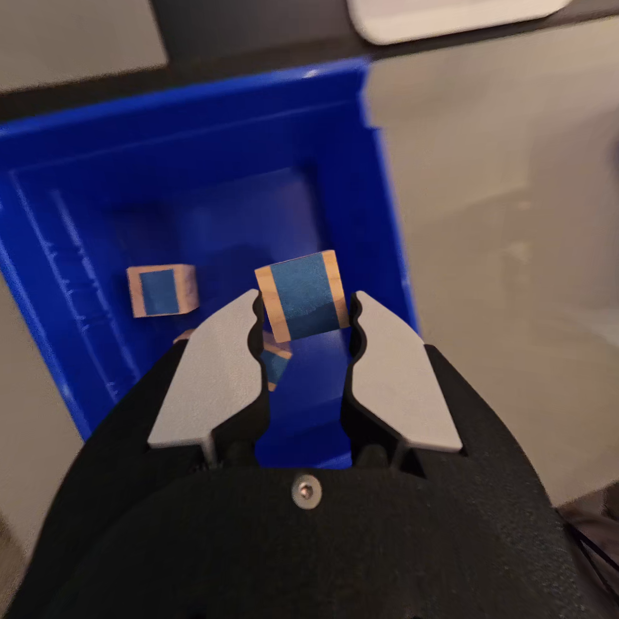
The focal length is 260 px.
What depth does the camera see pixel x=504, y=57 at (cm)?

25.6 centimeters.

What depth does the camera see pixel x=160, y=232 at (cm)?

22.9 centimeters.

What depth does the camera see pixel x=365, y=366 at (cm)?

8.3 centimeters.

